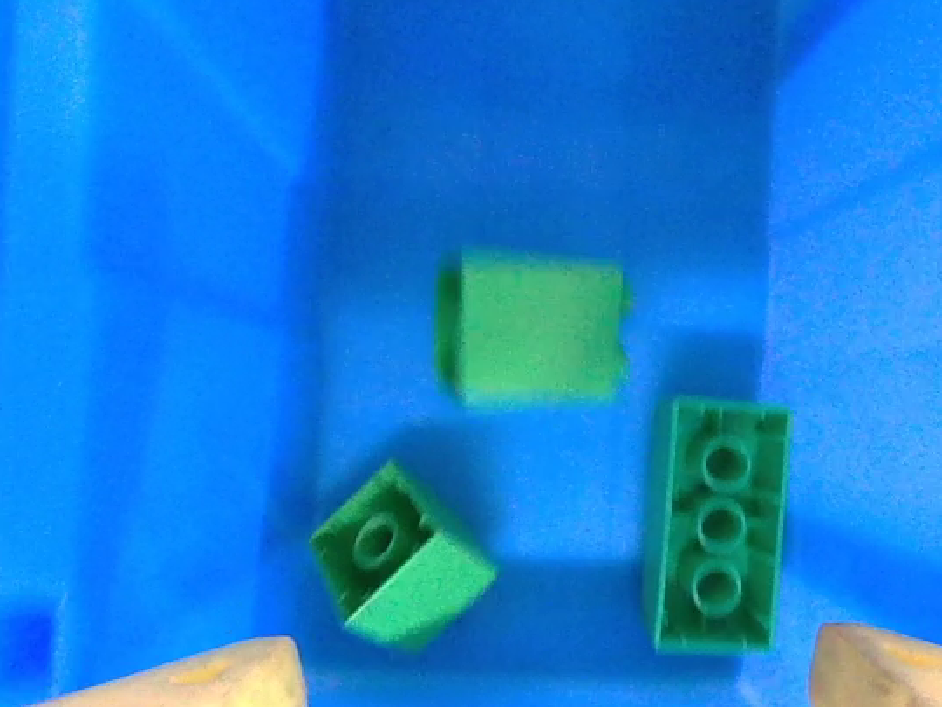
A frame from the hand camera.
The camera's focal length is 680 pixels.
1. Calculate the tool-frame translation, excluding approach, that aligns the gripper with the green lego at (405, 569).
34mm left, then 31mm down
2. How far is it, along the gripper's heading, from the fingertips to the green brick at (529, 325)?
Roughly 83mm
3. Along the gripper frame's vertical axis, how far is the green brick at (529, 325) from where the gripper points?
20mm up
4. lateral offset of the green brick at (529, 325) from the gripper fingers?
5mm left
